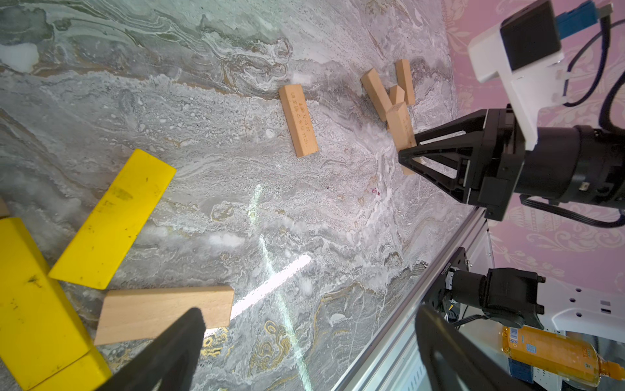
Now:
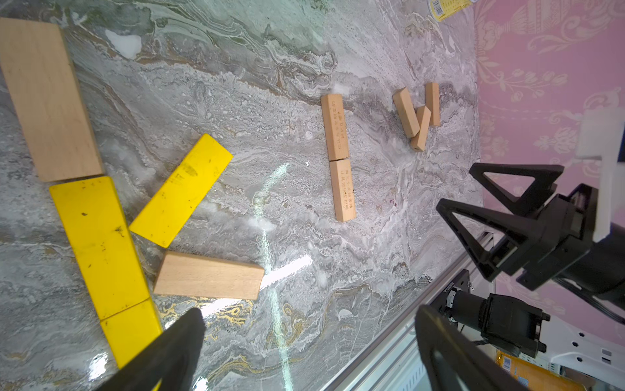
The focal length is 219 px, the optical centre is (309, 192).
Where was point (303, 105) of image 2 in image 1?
[259, 101]
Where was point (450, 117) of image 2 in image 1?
[426, 94]
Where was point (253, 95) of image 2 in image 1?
[195, 97]
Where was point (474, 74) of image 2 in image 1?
[446, 46]
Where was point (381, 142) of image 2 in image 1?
[354, 129]
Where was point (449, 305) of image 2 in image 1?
[448, 287]
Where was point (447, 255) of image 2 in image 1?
[440, 236]
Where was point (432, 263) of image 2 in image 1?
[426, 247]
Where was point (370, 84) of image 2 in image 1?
[334, 69]
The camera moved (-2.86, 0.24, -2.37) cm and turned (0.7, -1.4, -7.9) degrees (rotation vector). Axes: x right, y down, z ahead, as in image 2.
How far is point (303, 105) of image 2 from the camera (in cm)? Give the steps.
Match in image 1: (259, 101)
Lens distortion: small
Corrected for the turn = (259, 101) rotated by (-0.7, 1.4, 7.9) degrees = (277, 99)
Shift in x = 277 - 303 = -26 px
Pixels from centre = 277 - 309 = -32 px
Depth = (focal length * move right - pixels from centre * move ahead) / shift = (219 * (-2.86) - (-32) * (-2.37)) / (-26) = (-626.34 - 75.84) / (-26) = -702.18 / (-26) = 27.0 cm
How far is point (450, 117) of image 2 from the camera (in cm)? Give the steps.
Match in image 1: (426, 94)
Lens distortion: small, but non-square pixels can throw off triangulation
Estimated depth ~ 48.9 cm
